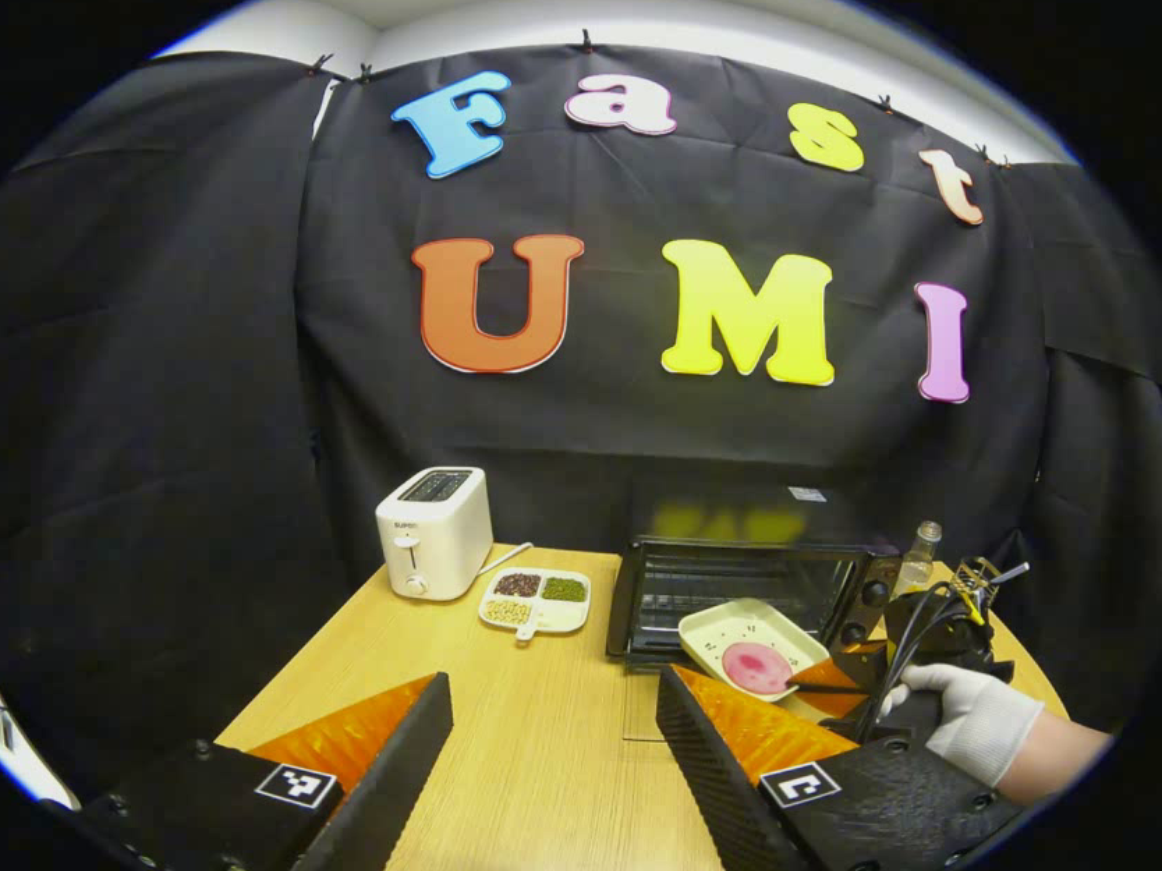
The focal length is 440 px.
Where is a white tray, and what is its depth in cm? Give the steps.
Position in the image: (556, 616)
Opposite edges: (482, 600), (588, 610)
Apparent size = √((588 - 482)² + (610 - 600)²) = 106 px
Real size ≈ 14.5 cm
Distance = focal length × real size / apparent size = 440 × 14.5 / 106 = 60.2 cm
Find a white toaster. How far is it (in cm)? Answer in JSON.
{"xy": [432, 519], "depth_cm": 54.6}
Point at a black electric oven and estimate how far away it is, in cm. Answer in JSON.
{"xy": [772, 542], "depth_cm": 41.2}
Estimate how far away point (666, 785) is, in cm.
31.9
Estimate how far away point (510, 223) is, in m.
0.644
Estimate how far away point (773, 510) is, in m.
0.495
